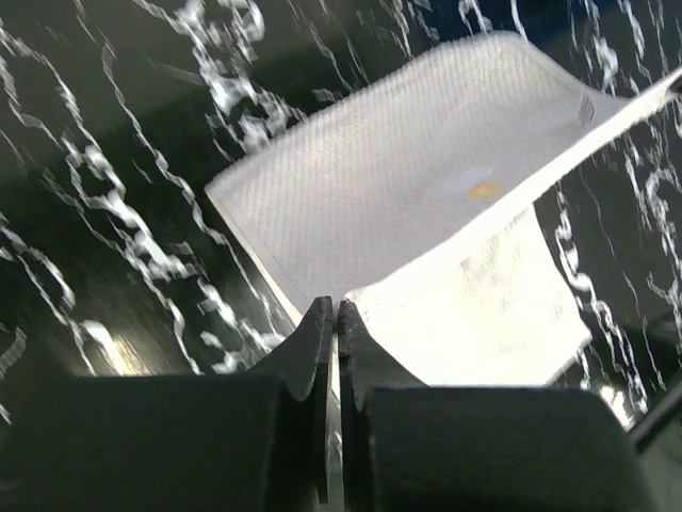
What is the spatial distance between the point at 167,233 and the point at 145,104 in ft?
0.265

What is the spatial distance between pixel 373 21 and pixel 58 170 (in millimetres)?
238

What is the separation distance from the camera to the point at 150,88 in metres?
0.256

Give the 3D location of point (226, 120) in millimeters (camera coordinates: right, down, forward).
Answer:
(-77, -92, 273)

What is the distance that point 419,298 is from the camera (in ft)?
1.089

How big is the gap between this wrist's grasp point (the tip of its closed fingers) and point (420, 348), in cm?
20.3

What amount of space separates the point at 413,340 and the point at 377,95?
0.627 ft

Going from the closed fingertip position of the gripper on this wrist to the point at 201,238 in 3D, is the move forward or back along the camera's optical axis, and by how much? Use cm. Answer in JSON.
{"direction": "forward", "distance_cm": 12.2}

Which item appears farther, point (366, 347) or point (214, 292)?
point (214, 292)

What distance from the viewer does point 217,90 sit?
271 mm

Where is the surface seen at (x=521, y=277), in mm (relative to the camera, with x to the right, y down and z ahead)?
(161, 16, 371)

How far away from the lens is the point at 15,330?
23.5 cm

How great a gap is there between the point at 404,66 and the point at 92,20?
21.1 cm

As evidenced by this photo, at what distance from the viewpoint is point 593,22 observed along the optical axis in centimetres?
39.2

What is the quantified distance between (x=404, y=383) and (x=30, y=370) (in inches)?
10.00

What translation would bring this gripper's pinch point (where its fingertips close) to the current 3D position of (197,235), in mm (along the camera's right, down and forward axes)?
(-92, -35, 120)

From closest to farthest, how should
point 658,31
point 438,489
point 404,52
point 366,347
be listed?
point 438,489 → point 366,347 → point 404,52 → point 658,31

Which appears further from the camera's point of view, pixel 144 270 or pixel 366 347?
pixel 144 270

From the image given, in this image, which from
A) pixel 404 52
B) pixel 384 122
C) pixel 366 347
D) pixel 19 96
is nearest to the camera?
pixel 366 347

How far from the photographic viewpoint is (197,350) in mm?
272

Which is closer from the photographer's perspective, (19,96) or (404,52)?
(19,96)

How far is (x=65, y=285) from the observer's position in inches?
9.58

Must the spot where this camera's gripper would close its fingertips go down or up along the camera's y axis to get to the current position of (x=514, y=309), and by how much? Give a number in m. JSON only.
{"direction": "down", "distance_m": 0.025}

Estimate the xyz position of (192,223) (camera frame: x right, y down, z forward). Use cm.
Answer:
(-9.7, -2.4, 26.8)

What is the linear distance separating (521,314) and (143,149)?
1.081 feet

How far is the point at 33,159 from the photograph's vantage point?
0.772 feet

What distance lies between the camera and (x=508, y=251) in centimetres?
36.3
